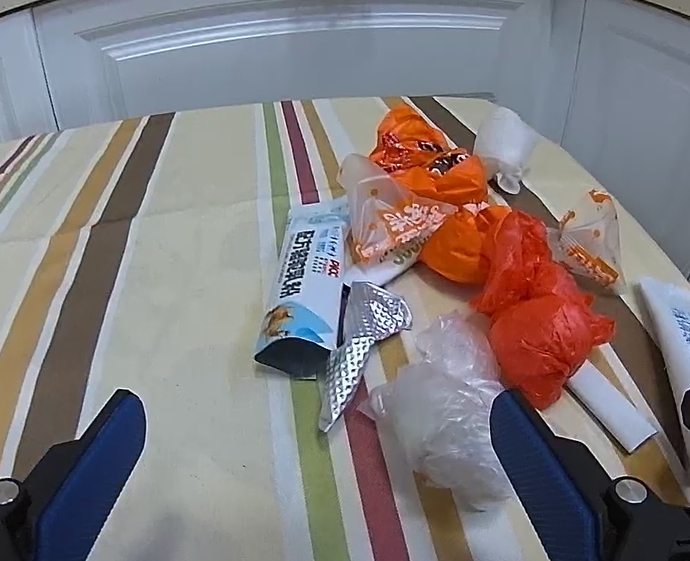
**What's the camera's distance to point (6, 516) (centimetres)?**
The depth is 5.6 cm.

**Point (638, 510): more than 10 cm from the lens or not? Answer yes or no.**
no

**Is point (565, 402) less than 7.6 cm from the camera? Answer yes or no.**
no

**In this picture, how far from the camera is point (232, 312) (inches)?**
Around 9.1 in.

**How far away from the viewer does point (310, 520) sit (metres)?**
That's 0.150 m.

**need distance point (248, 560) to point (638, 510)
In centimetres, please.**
About 12.4 cm apart.

